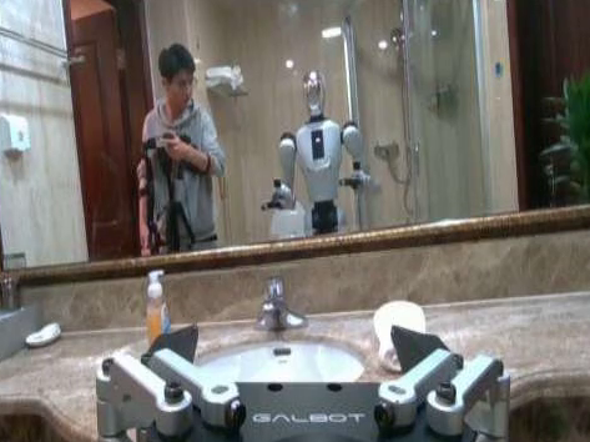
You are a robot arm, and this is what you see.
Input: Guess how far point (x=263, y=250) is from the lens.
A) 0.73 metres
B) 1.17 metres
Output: B) 1.17 metres
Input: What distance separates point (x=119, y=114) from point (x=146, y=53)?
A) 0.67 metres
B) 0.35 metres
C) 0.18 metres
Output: B) 0.35 metres
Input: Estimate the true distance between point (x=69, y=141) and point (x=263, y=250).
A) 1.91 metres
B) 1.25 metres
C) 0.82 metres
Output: B) 1.25 metres
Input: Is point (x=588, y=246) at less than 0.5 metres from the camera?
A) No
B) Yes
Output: A) No
